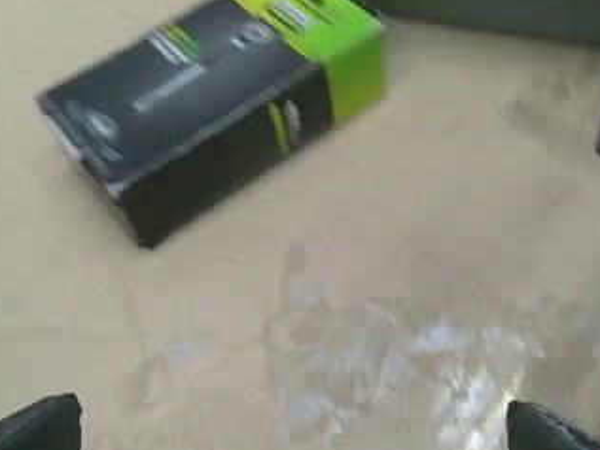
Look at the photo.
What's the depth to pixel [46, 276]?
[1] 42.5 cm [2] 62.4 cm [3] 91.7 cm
[1]
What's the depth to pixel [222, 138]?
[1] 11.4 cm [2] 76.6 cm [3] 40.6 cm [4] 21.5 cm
[3]
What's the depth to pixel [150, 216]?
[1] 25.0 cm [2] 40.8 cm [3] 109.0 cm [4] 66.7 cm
[2]
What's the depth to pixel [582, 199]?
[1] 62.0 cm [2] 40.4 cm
[2]
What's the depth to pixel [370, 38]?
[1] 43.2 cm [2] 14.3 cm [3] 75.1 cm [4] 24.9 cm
[1]
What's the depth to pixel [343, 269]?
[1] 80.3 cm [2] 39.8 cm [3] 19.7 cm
[2]
